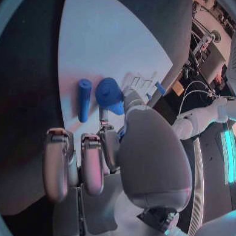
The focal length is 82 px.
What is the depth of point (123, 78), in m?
0.13
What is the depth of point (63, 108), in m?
0.09
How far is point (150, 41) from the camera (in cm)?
10.6
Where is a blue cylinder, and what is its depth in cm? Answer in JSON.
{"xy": [85, 99], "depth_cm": 8.3}
